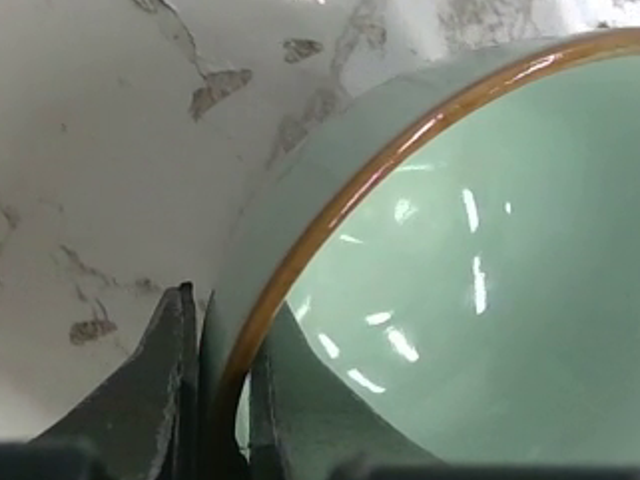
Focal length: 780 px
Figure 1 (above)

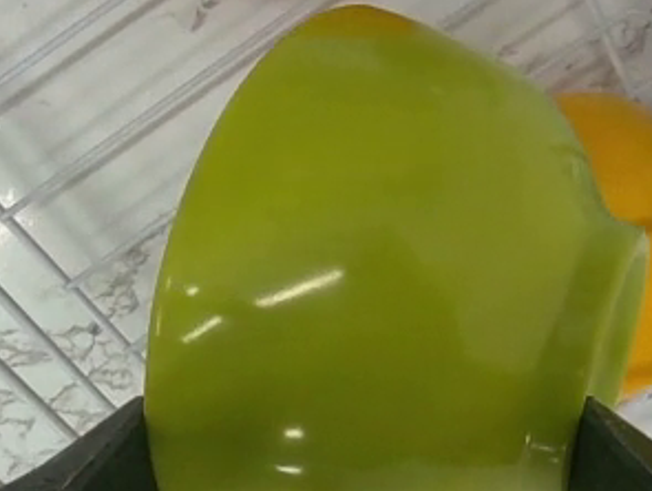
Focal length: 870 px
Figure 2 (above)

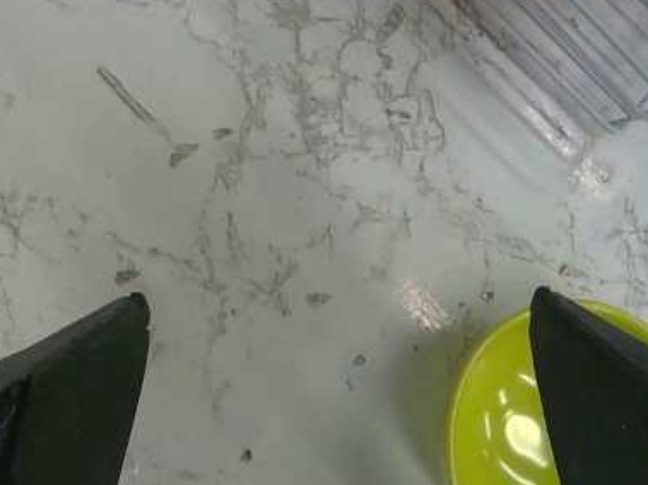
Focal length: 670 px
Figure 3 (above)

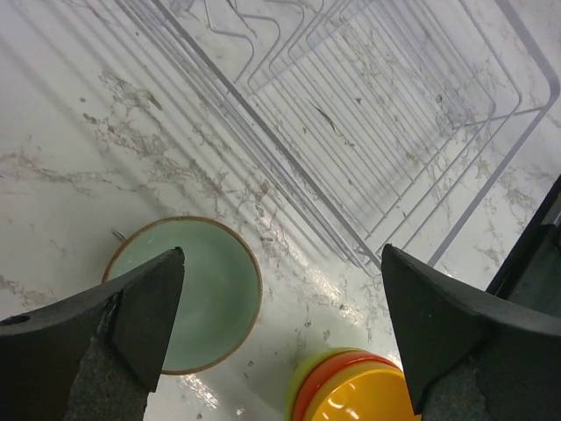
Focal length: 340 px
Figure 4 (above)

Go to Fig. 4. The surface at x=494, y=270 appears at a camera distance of 463 millimetres.
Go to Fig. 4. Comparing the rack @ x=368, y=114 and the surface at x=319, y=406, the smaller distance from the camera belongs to the surface at x=319, y=406.
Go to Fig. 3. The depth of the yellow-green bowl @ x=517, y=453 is 289 millimetres.
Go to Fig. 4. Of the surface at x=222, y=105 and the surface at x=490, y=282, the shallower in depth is the surface at x=222, y=105.
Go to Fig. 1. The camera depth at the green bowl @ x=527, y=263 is 180 millimetres.
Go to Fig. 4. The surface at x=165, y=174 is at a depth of 326 millimetres.
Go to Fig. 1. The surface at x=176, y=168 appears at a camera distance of 172 millimetres.
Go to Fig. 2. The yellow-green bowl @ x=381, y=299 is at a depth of 123 millimetres.
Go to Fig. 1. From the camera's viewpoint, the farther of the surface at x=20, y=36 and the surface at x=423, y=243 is the surface at x=423, y=243.
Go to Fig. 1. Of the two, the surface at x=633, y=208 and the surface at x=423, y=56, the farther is the surface at x=423, y=56.
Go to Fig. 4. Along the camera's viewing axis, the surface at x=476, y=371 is 75 millimetres out.
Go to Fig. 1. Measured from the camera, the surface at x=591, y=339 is 172 millimetres away.
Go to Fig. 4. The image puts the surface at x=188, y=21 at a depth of 350 millimetres.
